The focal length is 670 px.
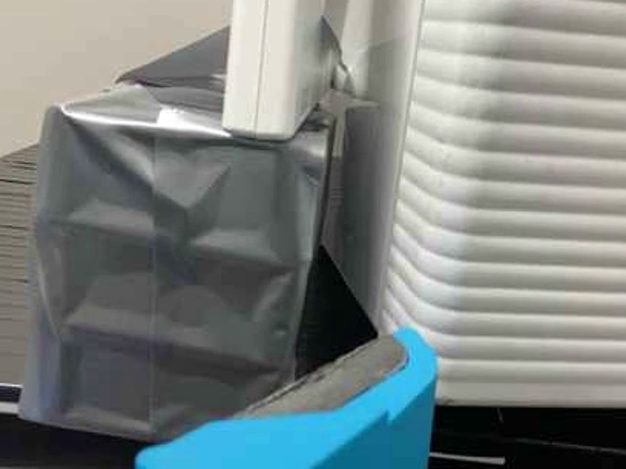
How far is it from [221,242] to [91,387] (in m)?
0.071

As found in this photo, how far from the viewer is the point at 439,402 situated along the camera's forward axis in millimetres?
195

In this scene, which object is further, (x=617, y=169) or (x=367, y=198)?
(x=367, y=198)

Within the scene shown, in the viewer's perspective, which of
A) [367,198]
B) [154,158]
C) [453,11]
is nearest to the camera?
[453,11]

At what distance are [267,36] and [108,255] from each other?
8.3 centimetres

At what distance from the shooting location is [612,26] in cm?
16.6

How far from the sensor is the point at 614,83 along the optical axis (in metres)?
0.171

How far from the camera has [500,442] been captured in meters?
0.255

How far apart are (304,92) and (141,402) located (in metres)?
0.116

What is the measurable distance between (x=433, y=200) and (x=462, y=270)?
0.021 meters

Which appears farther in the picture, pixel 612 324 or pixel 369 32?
pixel 369 32

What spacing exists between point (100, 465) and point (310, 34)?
173mm

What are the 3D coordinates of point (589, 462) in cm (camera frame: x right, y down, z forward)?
(10.6, 8.8, 25.5)

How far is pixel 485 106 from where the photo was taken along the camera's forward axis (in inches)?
6.75

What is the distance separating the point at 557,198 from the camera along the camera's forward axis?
18.0cm

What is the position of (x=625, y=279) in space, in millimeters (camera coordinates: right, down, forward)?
(88, 13, 189)

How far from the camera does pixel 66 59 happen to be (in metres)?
0.928

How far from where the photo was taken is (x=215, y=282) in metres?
0.208

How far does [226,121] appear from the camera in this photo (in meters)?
0.185

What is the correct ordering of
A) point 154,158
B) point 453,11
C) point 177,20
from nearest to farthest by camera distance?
1. point 453,11
2. point 154,158
3. point 177,20

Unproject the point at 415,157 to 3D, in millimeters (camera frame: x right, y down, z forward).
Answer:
(30, -23, 196)

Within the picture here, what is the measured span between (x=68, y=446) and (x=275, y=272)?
118 millimetres
